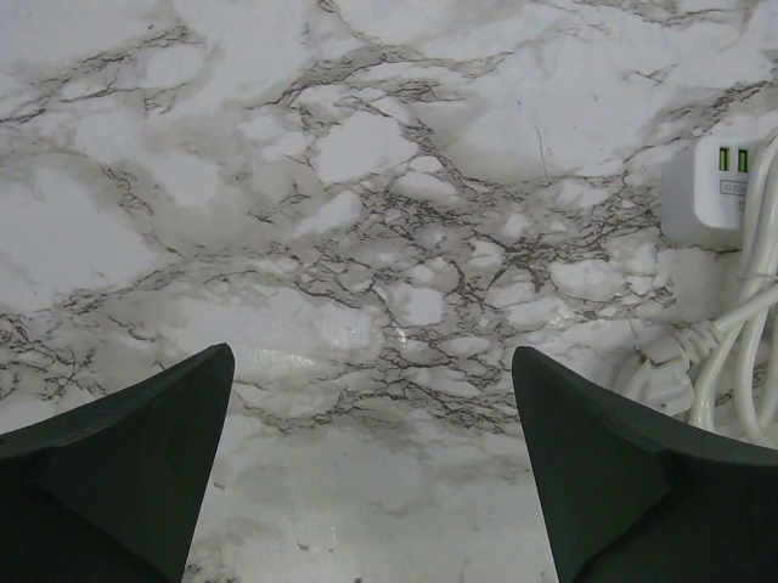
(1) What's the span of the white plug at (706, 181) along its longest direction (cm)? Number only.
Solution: 5.5
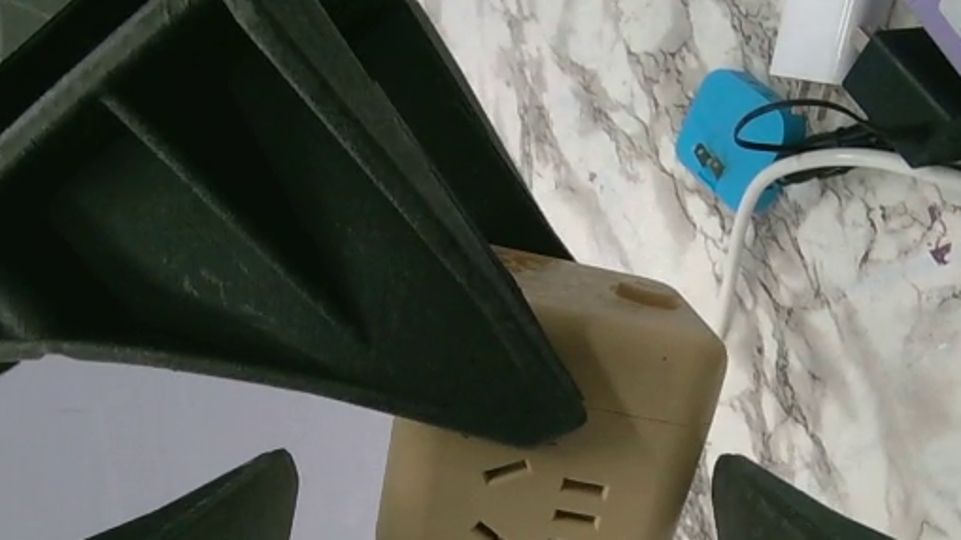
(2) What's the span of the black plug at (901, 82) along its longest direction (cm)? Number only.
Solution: 5.7
